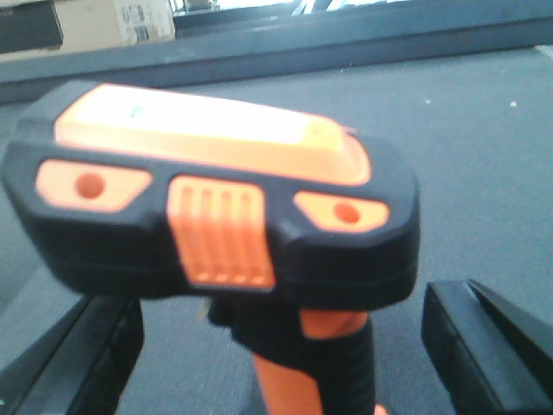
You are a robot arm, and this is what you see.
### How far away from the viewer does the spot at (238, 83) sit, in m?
0.739m

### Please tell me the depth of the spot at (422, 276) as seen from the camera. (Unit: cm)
30.1cm

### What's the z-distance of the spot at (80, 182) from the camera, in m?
0.097m

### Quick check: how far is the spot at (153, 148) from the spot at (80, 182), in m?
0.019m

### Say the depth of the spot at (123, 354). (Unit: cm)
9.3cm

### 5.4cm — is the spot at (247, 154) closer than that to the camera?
No

